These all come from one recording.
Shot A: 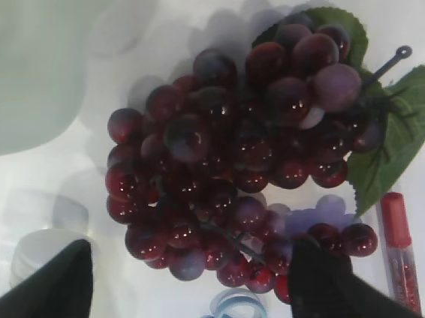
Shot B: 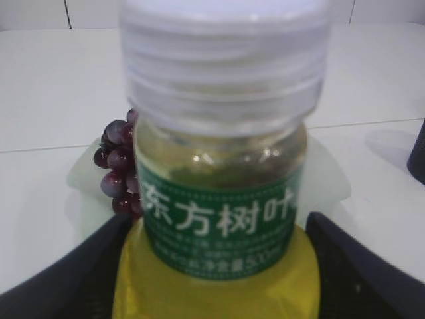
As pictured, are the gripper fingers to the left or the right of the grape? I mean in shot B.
right
